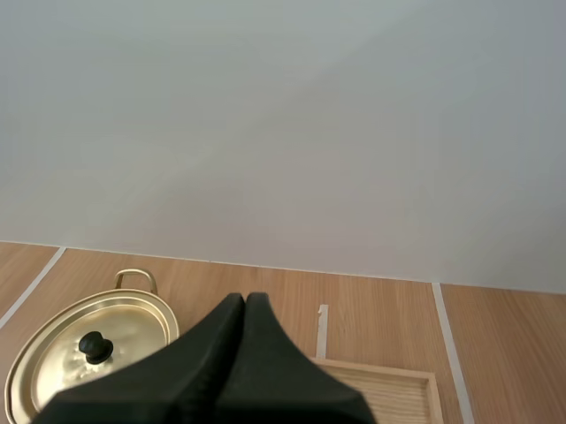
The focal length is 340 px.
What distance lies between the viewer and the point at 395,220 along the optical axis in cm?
44.8

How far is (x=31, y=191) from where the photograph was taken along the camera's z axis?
511 mm

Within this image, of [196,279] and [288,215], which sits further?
[196,279]

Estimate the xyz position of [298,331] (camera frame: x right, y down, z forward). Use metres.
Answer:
(0.018, 0.157, 0.462)

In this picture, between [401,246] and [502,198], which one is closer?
[502,198]

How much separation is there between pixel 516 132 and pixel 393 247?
0.672ft

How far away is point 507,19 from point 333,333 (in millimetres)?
387

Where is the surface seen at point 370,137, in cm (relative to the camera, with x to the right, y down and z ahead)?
(9.4, -8.6, 37.6)

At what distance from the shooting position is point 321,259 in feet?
1.70

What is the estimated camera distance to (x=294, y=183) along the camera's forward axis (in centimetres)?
43.2

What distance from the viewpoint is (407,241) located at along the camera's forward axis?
0.47 metres

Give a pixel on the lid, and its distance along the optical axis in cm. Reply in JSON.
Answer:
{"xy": [62, 358], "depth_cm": 36.6}

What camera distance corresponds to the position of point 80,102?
39.7cm

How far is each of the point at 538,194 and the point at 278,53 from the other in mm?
335

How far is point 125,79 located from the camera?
0.37 metres

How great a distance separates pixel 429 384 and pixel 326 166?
0.901 feet

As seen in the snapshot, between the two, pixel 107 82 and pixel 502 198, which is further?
pixel 502 198

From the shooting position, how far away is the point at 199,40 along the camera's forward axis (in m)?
0.33
